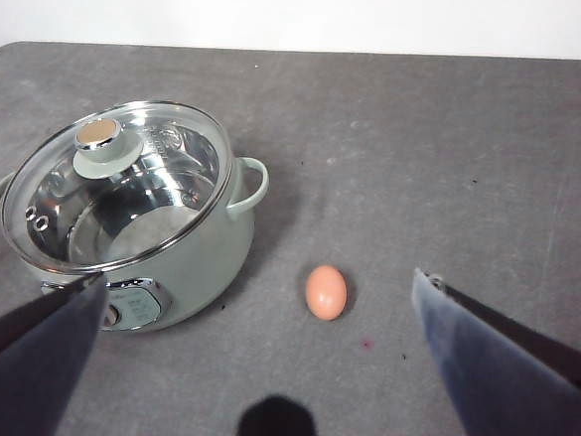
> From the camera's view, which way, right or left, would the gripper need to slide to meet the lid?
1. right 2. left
2.
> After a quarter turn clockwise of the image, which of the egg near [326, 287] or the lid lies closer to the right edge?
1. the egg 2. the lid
2.
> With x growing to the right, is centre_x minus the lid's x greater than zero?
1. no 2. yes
2.
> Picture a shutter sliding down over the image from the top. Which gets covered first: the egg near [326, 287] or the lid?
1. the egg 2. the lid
2.
